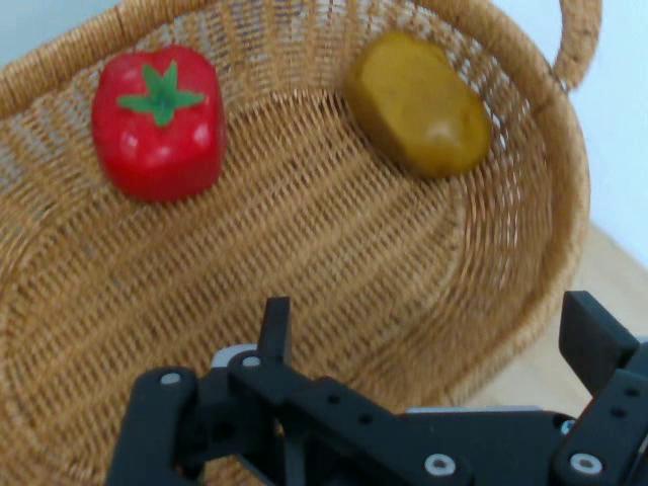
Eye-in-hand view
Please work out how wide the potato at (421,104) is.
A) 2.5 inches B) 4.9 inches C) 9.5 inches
A)
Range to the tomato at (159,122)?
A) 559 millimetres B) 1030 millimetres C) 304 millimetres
C)
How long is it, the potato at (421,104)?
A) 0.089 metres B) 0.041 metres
A)
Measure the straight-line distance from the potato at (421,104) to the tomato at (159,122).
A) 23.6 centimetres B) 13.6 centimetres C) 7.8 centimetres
B)
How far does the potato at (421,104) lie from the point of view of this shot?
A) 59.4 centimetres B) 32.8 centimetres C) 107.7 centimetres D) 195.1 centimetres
B)
